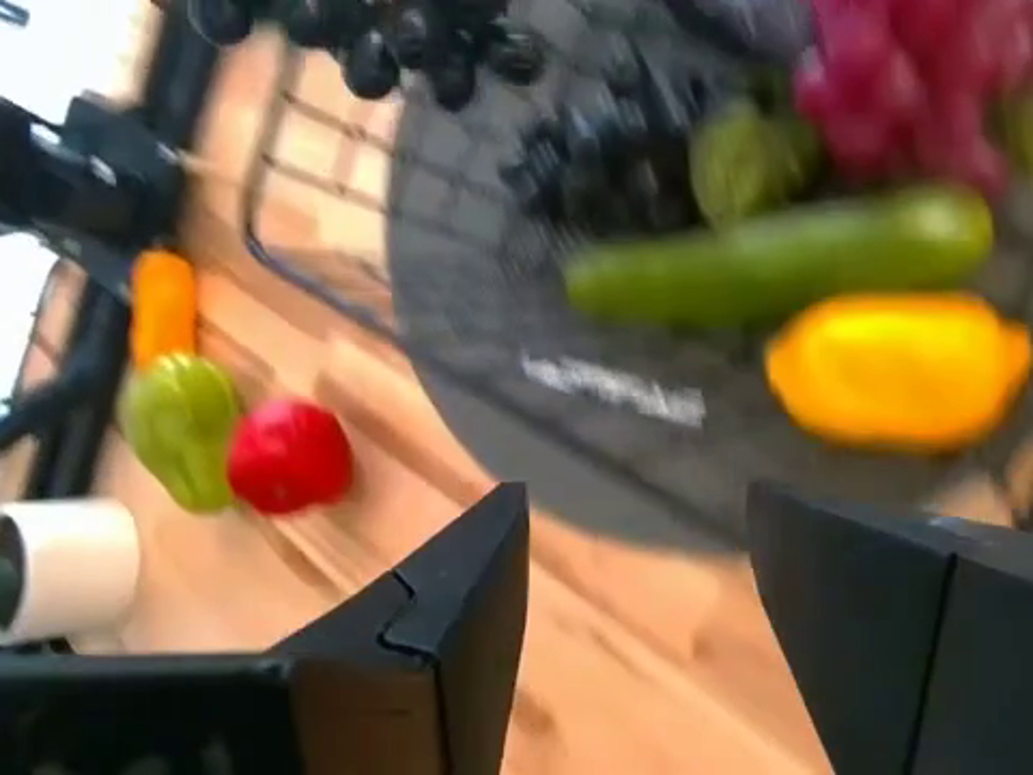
**how wide is the red pepper seen at (289,448), more than 30 mm?**
Yep.

